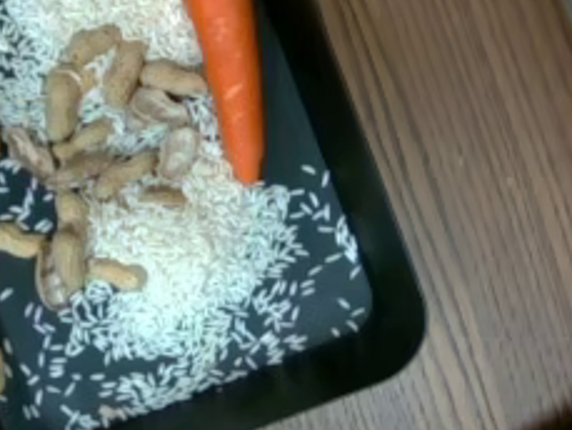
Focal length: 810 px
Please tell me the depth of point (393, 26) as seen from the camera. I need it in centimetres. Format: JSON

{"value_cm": 34.1}

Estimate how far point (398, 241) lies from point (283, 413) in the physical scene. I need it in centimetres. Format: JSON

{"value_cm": 8.2}

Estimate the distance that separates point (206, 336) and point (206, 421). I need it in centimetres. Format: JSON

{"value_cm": 3.4}

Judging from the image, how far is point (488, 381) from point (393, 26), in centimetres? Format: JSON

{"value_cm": 15.3}

